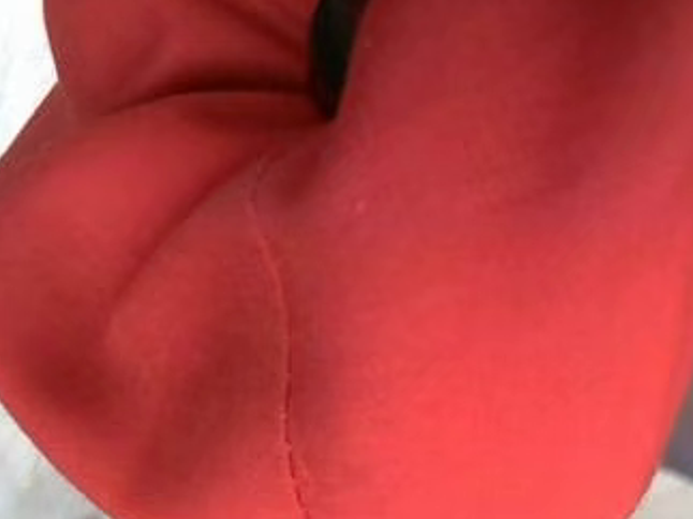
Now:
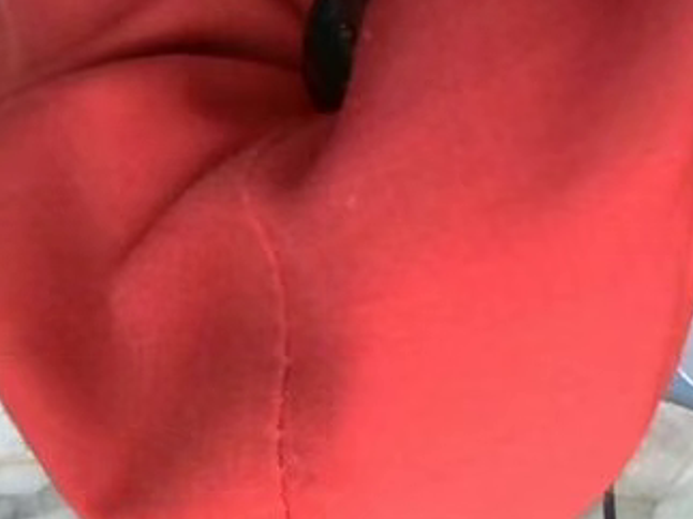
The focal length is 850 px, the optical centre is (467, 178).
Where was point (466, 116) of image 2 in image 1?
moved
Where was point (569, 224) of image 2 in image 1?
moved
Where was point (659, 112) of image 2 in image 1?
moved
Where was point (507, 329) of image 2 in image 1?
moved
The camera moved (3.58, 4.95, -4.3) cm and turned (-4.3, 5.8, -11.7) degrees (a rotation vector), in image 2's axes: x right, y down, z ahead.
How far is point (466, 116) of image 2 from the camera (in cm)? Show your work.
In image 1: it moved, so can't triangulate
Depth ≈ 6.3 cm
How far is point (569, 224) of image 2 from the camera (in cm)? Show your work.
In image 1: it moved, so can't triangulate
Depth ≈ 6.3 cm
